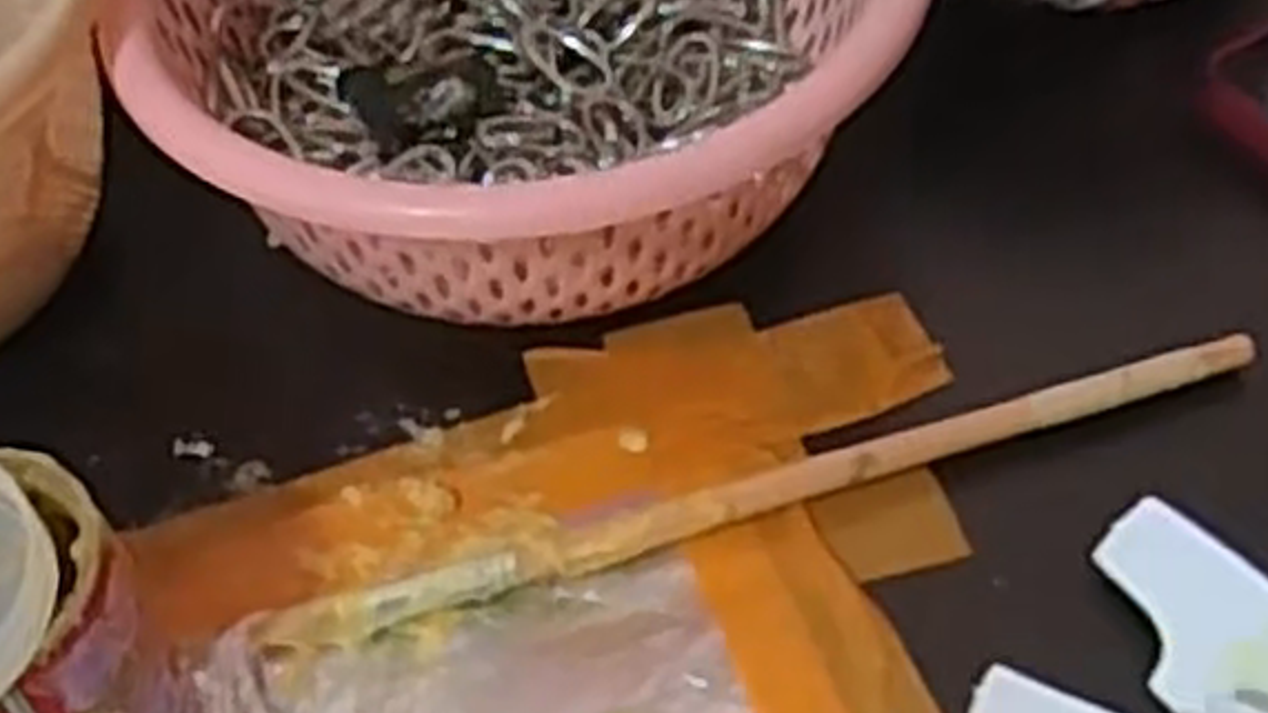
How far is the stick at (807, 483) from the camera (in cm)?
42.1
